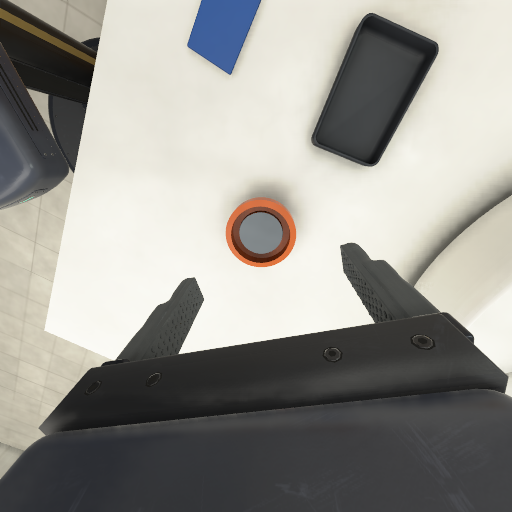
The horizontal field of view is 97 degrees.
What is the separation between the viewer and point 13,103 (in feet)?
1.119

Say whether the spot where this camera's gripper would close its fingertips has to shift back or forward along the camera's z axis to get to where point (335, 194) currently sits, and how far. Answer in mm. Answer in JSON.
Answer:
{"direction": "forward", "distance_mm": 174}

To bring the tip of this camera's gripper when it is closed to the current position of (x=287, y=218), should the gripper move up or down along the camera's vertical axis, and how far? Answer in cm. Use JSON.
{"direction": "up", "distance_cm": 6.1}

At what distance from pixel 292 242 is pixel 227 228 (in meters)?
0.090

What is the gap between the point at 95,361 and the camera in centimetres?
178.2

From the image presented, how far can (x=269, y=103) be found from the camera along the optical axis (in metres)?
0.290

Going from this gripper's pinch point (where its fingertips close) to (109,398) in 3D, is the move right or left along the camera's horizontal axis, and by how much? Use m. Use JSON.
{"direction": "left", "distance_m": 0.048}

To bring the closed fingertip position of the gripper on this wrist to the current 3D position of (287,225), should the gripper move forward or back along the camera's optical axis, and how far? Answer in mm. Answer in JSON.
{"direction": "forward", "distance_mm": 157}

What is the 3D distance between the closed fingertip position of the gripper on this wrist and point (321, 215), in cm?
22.2

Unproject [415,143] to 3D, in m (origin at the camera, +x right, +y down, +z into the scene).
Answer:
(0.210, -0.148, 0.296)

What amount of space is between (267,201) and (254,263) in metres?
0.089

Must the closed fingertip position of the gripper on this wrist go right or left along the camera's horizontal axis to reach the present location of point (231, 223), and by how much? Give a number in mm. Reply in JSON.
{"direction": "left", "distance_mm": 40}

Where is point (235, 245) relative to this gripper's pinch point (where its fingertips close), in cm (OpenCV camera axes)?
(-3.7, -2.7, 16.5)

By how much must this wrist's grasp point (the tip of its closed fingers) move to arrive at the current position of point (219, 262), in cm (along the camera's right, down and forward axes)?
(-7.1, -0.1, 23.4)

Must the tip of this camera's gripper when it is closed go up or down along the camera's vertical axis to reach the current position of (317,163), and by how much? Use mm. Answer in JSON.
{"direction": "up", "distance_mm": 142}

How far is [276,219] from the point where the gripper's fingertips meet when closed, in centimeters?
16.1

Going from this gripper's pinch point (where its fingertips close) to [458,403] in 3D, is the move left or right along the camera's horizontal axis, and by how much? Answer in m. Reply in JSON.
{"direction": "right", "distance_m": 0.028}

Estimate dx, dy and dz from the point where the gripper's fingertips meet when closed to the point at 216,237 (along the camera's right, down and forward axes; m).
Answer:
(-0.073, -0.043, 0.216)

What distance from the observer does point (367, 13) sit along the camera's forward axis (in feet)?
0.818

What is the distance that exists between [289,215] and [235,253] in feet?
0.300
